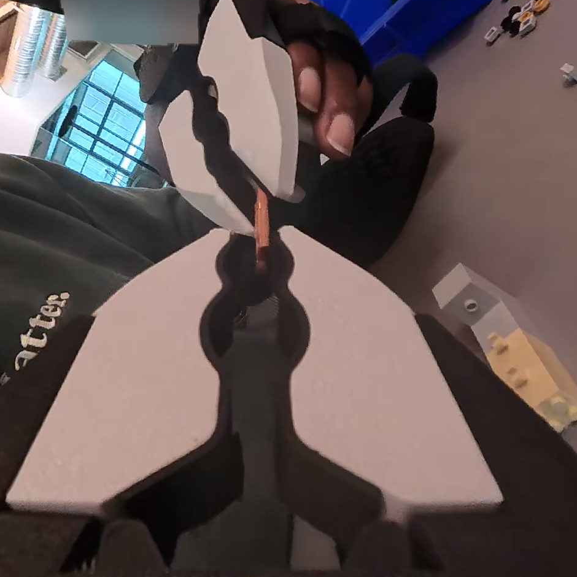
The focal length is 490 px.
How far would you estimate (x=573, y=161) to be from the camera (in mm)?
219

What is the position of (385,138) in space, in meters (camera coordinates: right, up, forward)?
(0.068, 0.108, 0.355)

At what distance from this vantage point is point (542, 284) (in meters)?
0.20

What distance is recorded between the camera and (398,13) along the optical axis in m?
0.37

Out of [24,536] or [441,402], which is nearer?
[24,536]

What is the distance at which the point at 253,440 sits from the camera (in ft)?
0.93

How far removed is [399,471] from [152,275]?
63mm

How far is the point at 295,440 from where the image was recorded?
7.3 centimetres

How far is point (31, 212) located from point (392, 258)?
243 mm

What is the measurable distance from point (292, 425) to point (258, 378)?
24.3cm

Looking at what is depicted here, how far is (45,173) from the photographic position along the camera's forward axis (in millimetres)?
367

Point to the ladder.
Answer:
(262, 219)

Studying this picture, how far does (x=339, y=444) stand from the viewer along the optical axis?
0.07 m

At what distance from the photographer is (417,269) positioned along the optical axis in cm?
28.1

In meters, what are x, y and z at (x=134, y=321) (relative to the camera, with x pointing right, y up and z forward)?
(-0.030, -0.006, 0.092)

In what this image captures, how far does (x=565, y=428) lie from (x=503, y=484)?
0.388 feet
